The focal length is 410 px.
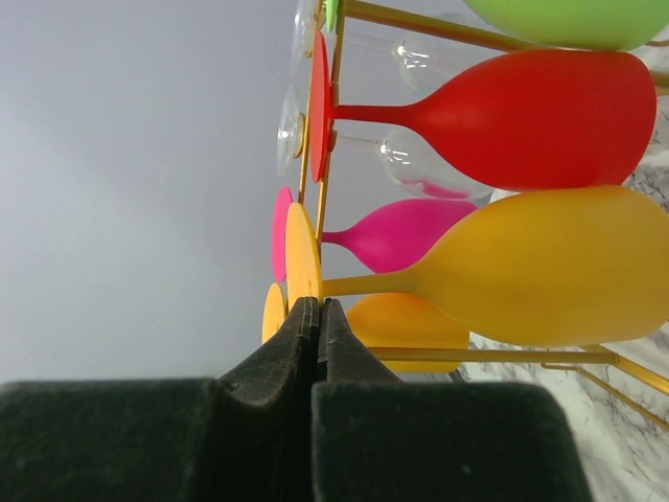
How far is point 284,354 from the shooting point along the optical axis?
91 mm

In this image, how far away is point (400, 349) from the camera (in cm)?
30.8

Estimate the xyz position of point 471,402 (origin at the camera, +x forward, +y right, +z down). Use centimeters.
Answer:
(3.2, 1.0, 1.1)

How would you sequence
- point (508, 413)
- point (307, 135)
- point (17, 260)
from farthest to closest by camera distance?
1. point (17, 260)
2. point (307, 135)
3. point (508, 413)

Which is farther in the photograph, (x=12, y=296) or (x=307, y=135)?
(x=12, y=296)

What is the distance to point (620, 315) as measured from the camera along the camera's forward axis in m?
0.158

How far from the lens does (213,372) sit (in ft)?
2.546

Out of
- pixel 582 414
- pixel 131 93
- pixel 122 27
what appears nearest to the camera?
pixel 582 414

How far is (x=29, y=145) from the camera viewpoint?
55.9 centimetres

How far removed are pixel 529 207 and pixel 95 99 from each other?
588 millimetres

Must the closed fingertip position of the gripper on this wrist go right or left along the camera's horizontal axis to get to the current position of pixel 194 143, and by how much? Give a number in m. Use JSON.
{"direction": "left", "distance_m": 0.201}

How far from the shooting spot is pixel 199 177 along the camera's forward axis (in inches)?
24.16

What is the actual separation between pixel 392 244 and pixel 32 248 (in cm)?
59.0

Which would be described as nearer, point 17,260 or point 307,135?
point 307,135

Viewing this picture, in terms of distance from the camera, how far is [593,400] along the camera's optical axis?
1.420ft

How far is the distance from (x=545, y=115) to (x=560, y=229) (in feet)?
0.191

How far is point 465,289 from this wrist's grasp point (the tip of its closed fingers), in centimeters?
5.4

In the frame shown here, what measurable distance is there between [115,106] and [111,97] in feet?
0.037

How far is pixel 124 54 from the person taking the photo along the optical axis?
1.742 feet

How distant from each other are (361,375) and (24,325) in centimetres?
80.5

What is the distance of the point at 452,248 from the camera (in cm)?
16.0

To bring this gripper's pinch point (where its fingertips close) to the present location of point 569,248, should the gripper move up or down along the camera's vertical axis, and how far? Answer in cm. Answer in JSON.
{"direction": "up", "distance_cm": 2.2}

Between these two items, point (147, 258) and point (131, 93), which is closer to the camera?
point (131, 93)

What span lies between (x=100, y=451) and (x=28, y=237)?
73.9 cm

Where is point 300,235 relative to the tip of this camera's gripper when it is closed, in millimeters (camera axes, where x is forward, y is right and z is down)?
(22, -10, -27)

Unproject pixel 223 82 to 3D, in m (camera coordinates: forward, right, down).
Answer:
(0.563, -0.158, -0.237)

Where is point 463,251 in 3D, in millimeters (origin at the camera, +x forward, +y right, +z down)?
(157, 48, -1)
